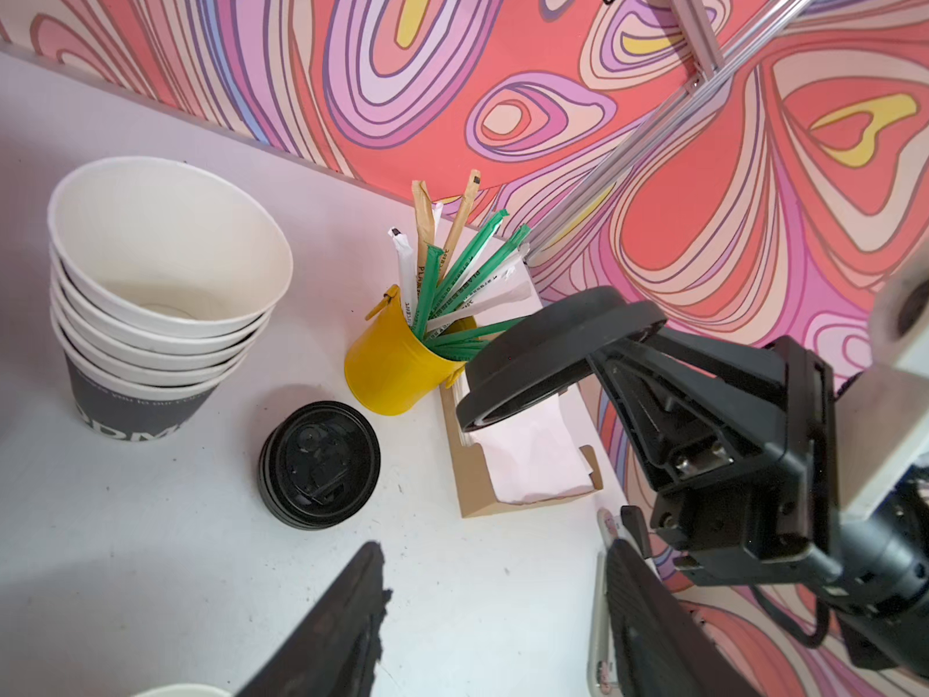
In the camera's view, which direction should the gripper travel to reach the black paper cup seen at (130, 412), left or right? left
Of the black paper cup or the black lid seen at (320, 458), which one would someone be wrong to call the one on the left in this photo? the black lid
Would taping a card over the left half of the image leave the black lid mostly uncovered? no
